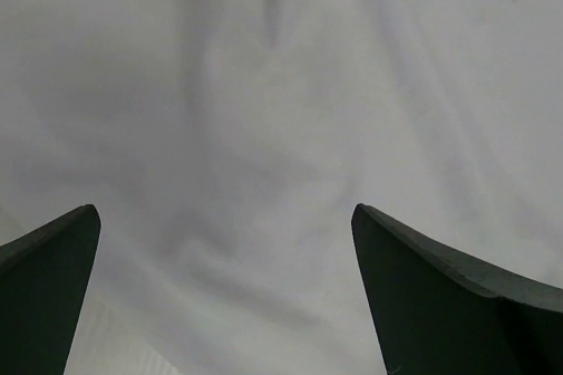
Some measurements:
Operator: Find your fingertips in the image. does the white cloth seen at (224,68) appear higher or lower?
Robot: higher
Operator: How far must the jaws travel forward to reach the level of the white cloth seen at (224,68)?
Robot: 0.107 m
